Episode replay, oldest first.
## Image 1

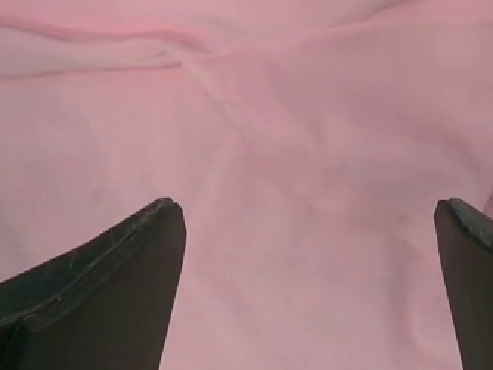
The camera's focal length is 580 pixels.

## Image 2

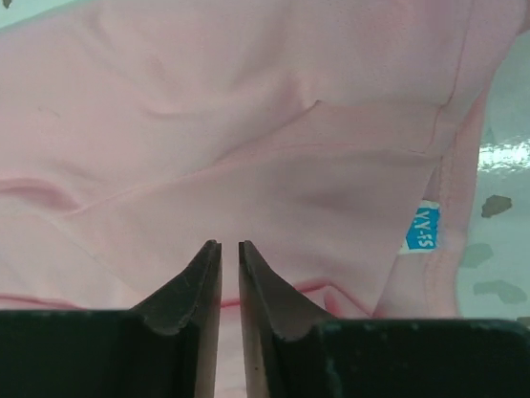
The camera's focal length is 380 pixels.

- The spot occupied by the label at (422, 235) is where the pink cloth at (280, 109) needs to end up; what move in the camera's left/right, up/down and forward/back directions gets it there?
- 0.061 meters to the right, 0.053 meters down and 0.002 meters forward.
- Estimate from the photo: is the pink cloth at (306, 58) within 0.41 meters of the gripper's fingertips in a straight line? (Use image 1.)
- Yes.
